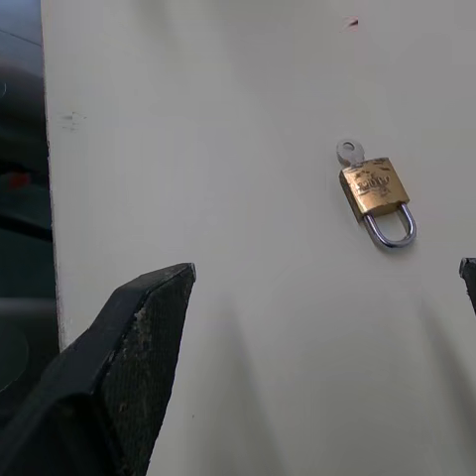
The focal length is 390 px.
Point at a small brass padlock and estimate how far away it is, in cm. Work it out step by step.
Pixel: (370, 182)
Edge pixels: (350, 204), (400, 180)
Span in pixels = sqrt((400 - 350)**2 + (204 - 180)**2) = 55 px
True span ~ 2.4 cm
Distance from the camera = focal length * true span / span in pixels = 390 * 2.4 / 55 = 17.0 cm
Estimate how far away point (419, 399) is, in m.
0.13
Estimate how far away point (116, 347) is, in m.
0.06
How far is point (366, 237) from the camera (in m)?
0.17
